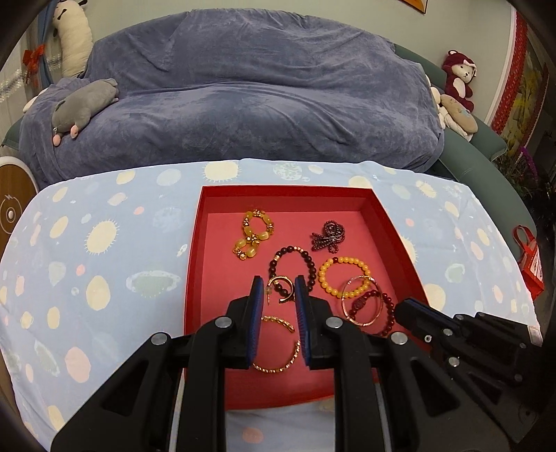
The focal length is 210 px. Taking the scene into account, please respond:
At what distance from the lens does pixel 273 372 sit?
0.168 meters

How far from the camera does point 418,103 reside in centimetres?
92.8

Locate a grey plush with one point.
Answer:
[85, 105]

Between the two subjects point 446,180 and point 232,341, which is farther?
point 446,180

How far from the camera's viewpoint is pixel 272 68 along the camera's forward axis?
880 mm

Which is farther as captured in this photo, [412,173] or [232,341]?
[412,173]

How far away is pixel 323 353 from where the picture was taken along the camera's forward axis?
0.215ft

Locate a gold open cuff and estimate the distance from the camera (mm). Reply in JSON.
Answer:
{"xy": [281, 370], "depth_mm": 169}

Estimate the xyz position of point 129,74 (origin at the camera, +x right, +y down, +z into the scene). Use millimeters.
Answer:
(-880, -889, 783)

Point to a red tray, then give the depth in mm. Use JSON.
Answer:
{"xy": [195, 264], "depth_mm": 204}

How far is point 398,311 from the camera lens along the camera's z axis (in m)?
0.131

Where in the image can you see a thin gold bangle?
[361,300]

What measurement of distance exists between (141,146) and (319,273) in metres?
0.775

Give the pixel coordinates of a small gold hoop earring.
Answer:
(283, 282)

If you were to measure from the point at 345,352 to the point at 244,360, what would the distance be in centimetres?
3.5

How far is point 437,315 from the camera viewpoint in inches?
4.11

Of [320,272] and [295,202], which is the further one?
[295,202]

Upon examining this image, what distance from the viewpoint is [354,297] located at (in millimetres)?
232

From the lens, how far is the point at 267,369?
0.567ft

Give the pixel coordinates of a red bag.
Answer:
(530, 264)

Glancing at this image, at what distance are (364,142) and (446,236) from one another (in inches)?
24.55

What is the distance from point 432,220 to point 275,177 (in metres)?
0.320

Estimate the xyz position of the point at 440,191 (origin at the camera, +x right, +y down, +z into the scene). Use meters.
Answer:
(0.409, -0.086, 0.419)
